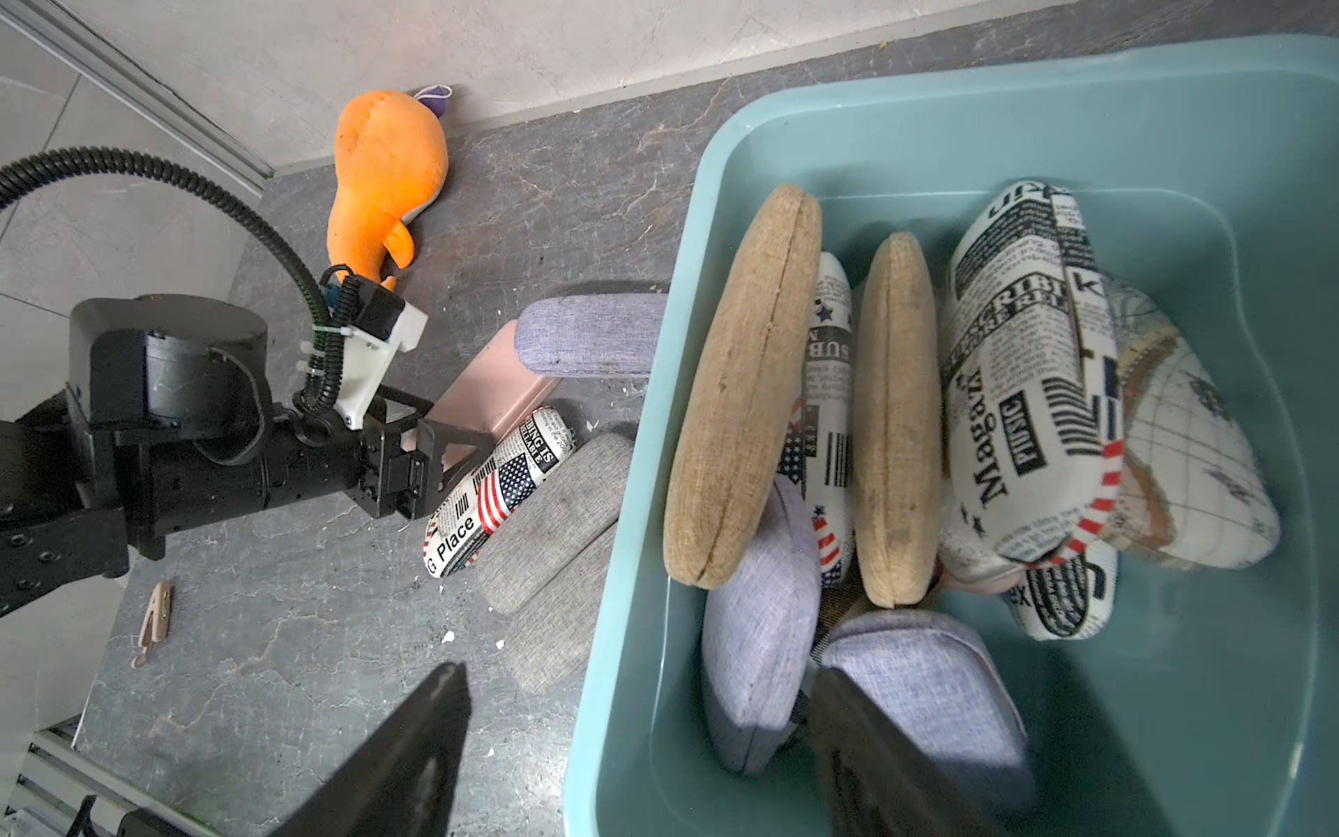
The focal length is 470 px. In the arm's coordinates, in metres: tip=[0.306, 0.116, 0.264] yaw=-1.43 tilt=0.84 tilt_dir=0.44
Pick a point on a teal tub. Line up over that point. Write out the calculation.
Teal tub: pixel (1183, 713)
Spot straight below the gripper: (733, 636)
Gap right in the picture: about 0.164 m
Gap up in the picture: about -0.022 m
Picture right, in the arm's axes = (cos(yaw), sin(yaw)) = (cos(-1.43), sin(-1.43)) = (0.140, -0.990)
Picture up, in the arm's axes = (-sin(yaw), cos(yaw)) = (0.990, 0.140)
Move = gap right * picture right + gap up * picture up = 0.164 * (0.140, -0.990) + (-0.022) * (0.990, 0.140) = (0.001, -0.165) m
Goal = tip + move = (0.306, 0.116) + (0.001, -0.165) = (0.307, -0.049) m
Distance to move = sqrt(0.001^2 + (-0.165)^2) = 0.165 m
Lined up to begin with (within 0.02 m)? 0.165 >= 0.02, so no
